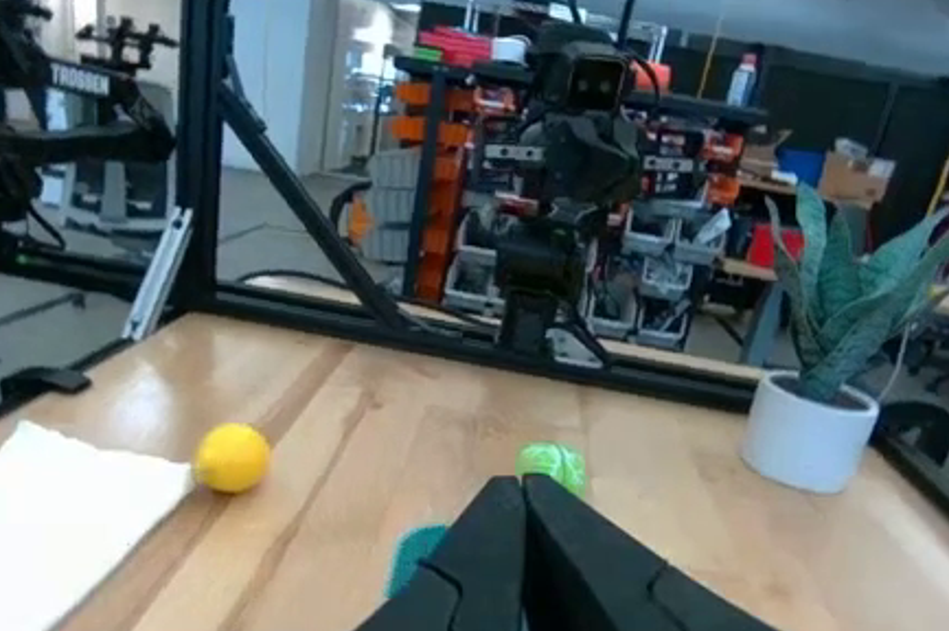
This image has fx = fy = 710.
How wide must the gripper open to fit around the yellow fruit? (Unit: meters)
roughly 0.043 meters
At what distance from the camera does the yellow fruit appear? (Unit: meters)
roughly 0.401 meters
